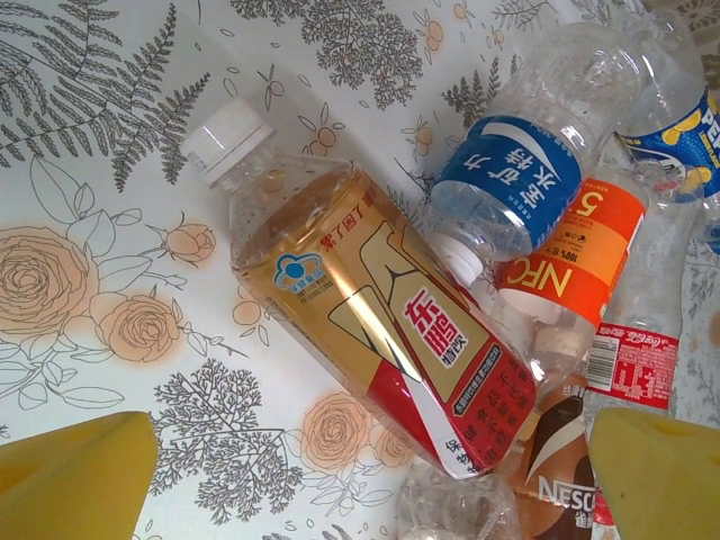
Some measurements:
Operator: In a nearest-first ordering of the brown coffee bottle near (x=557, y=486) and the amber tea bottle near (x=360, y=326) by distance from the camera, would placing the amber tea bottle near (x=360, y=326) first be correct or wrong?
A: correct B: wrong
Robot: A
Operator: In a re-render with exponential distance fog, which would show weaker contrast, the amber tea bottle near (x=360, y=326) or the brown coffee bottle near (x=557, y=486)?
A: the brown coffee bottle B: the amber tea bottle
Robot: A
Operator: Told to pick the object farther left in the photo, which should the robot choose: the brown coffee bottle near (x=557, y=486) or the amber tea bottle near (x=360, y=326)?
A: the brown coffee bottle B: the amber tea bottle
Robot: B
Operator: Is the x-value of the blue-labelled bottle near (x=506, y=186) larger than that of the amber tea bottle near (x=360, y=326) in the image?
A: yes B: no
Robot: A
Operator: Would telling the robot to swing its gripper rightward in the camera frame send it toward it or away from it, with respect to the brown coffee bottle near (x=557, y=486)?
A: toward it B: away from it
Robot: A
Operator: Seen from the wrist camera, if the arm fetches the blue-labelled bottle near (x=506, y=186) and brings it back to the gripper's starting point, is the trip out a move to the left?
A: yes B: no
Robot: B
